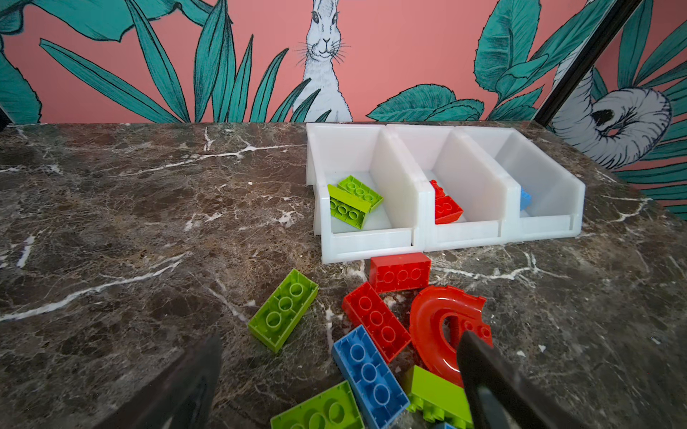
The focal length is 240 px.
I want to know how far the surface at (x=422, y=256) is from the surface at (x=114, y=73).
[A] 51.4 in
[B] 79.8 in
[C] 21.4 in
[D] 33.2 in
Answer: [C]
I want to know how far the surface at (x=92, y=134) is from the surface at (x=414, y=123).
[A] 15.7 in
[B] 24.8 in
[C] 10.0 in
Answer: [B]
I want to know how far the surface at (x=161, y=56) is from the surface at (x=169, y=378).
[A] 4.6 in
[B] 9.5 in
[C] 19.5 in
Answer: [C]
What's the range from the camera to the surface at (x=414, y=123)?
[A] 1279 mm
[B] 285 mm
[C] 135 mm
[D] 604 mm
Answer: [D]
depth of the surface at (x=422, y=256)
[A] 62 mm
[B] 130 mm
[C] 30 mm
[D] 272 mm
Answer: [D]
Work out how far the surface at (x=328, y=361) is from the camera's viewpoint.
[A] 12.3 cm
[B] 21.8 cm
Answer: [B]
